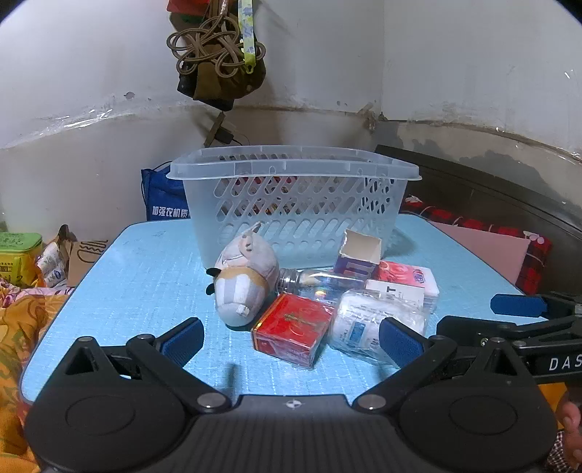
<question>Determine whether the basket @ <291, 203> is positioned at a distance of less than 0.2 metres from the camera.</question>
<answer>No</answer>
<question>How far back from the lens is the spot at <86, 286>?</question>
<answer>0.26 metres</answer>
